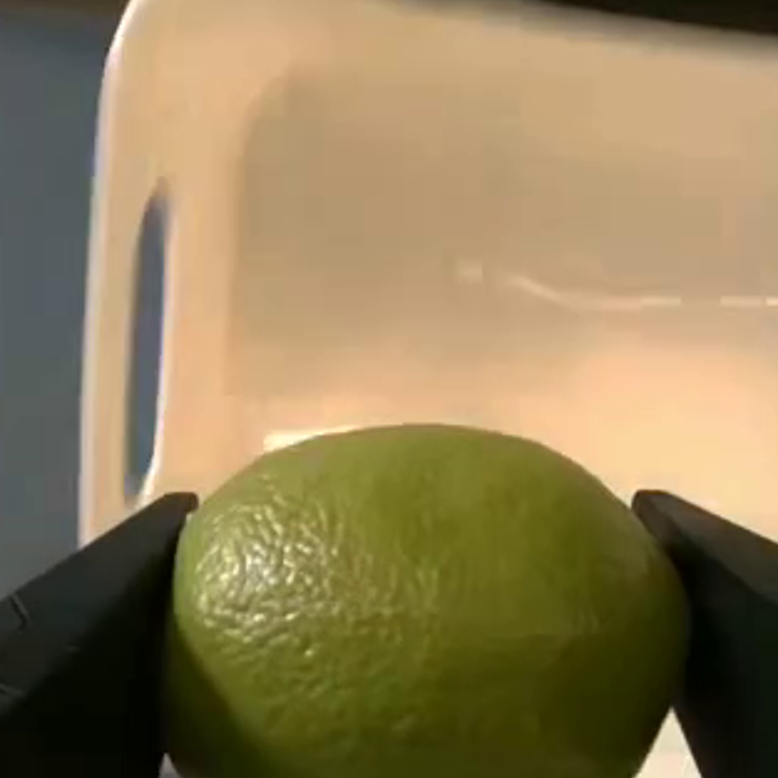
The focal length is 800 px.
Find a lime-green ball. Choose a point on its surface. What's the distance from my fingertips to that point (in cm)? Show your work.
Where the fingertips would meet: at (442, 543), depth ≈ 10.9 cm
Lime-green ball: at (426, 625), depth ≈ 7.5 cm
Ahead = object depth − fingertip depth = 7.5 − 10.9 = -3.4 cm
Right of the fingertips ≈ -0.5 cm
Down from the fingertips ≈ 0.2 cm
Total distance = √(ahead² + right² + down²) = √((-3.4)² + (-0.5)² + 0.2²) = 3.4 cm
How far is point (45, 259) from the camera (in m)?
0.217
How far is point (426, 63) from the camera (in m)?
0.202
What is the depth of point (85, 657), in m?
0.067
